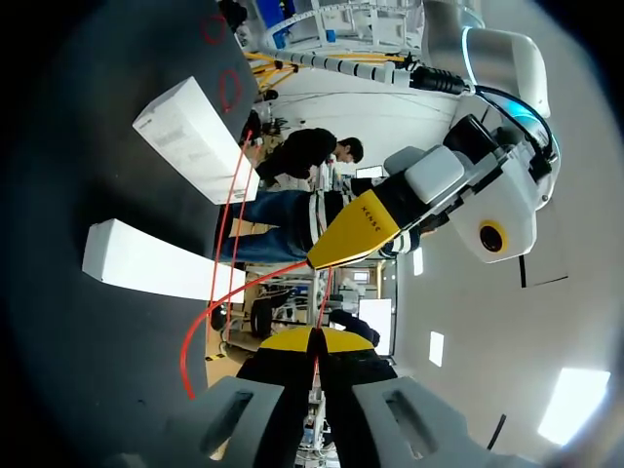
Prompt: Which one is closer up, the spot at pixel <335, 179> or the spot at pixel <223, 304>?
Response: The spot at pixel <223, 304>

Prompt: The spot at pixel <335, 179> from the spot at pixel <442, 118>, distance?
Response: 190 cm

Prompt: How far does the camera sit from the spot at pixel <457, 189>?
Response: 9 cm

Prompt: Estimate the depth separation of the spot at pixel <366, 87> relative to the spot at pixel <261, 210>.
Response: 78 cm

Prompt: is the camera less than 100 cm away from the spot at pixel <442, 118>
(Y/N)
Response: N

